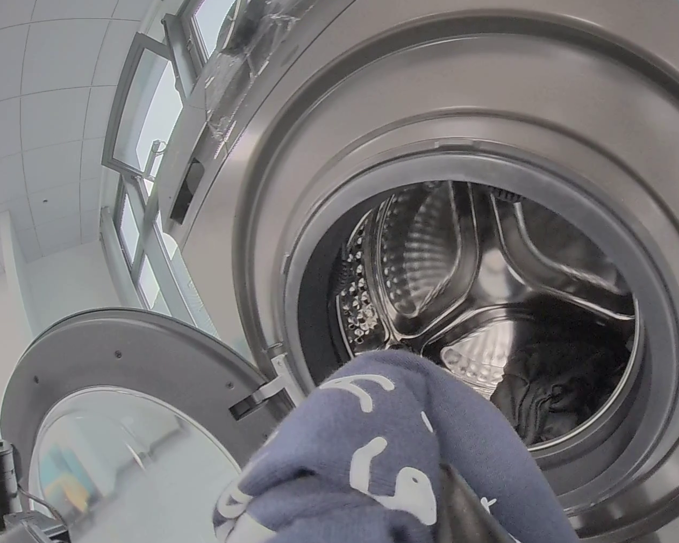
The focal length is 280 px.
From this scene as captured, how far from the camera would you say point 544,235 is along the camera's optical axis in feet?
1.106

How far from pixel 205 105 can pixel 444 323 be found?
478 millimetres

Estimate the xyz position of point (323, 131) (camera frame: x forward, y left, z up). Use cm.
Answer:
(18.9, 1.4, 9.7)

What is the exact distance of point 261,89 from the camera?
20.5 cm

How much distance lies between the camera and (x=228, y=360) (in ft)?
0.970

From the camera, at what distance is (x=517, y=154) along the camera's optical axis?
117 mm

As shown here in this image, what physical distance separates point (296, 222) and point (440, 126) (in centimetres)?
13.4

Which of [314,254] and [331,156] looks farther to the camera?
[314,254]

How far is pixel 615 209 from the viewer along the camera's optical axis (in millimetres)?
90

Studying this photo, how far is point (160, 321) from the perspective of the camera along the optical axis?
298 millimetres

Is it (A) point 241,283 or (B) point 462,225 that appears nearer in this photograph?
(A) point 241,283

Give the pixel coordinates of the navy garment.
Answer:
(348,530)

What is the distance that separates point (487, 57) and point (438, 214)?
360 mm

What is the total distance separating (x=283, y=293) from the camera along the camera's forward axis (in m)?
0.270

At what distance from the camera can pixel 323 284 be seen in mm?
267

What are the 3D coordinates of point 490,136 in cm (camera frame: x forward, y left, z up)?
(12.5, -7.4, 7.3)

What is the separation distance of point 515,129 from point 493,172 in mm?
25

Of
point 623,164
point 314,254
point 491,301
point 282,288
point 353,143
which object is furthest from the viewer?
point 491,301
